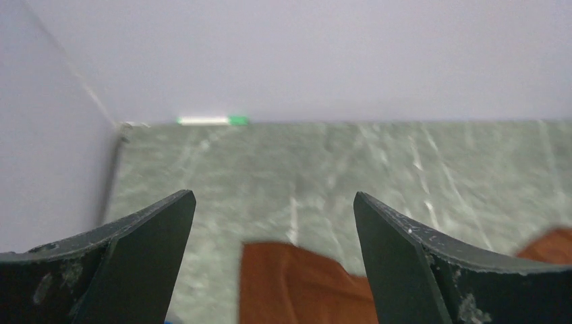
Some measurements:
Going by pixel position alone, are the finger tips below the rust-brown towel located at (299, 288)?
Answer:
No.
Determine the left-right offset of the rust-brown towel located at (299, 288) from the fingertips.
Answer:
2.5 cm right.
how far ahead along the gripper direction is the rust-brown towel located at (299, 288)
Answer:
About 3.9 cm.
